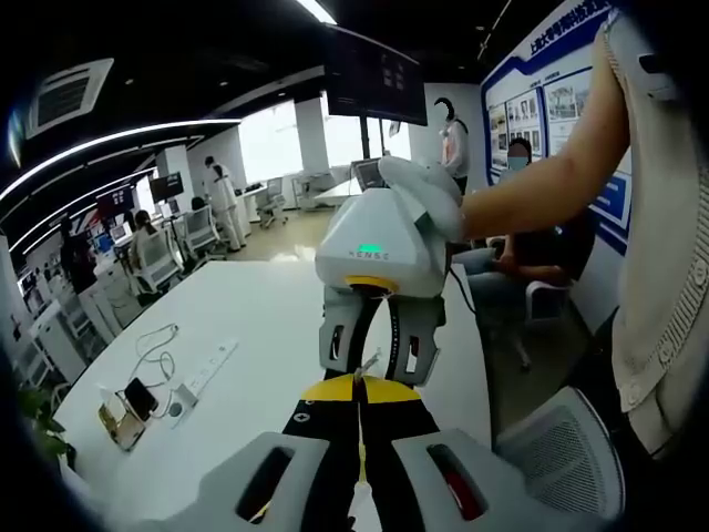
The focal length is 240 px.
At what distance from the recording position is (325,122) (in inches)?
167.42

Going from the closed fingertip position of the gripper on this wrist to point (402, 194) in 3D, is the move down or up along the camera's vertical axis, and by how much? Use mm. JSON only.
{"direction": "up", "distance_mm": 88}

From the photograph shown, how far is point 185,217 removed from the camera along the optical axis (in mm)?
2400

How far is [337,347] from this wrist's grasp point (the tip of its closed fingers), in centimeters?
4.5

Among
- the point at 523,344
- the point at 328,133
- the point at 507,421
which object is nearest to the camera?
the point at 507,421

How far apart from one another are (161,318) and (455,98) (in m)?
5.041

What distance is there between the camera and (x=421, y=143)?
3949mm

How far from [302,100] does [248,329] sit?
523.9 centimetres

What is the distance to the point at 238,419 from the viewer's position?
1.077 ft

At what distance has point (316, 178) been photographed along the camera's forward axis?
14.986 feet

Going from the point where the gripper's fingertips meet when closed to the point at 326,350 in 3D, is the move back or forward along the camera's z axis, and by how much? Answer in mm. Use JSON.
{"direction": "forward", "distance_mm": 41}

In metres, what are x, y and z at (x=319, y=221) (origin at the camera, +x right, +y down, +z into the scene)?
(-0.728, -0.819, 4.252)

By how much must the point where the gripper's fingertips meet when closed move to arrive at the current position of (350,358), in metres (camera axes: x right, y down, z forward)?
(-0.004, 0.018, 0.040)

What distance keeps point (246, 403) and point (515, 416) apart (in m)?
1.227

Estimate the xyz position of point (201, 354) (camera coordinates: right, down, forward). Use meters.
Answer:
(-0.416, 0.234, 0.483)

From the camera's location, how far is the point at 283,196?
440.9 centimetres

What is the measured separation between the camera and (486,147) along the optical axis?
139.28 inches

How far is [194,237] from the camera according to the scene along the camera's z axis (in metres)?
2.567

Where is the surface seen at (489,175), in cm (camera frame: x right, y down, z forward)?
(249.1, -171.6, 375.7)

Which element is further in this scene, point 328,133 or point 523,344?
point 328,133

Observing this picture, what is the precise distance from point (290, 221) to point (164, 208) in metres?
2.539

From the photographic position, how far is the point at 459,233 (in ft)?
0.380

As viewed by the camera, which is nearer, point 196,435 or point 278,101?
point 196,435

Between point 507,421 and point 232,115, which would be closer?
point 507,421

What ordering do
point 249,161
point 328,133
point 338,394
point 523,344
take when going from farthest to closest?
point 249,161 > point 328,133 > point 523,344 > point 338,394

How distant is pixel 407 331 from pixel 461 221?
0.087 m

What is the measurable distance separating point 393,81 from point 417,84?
7.66 inches
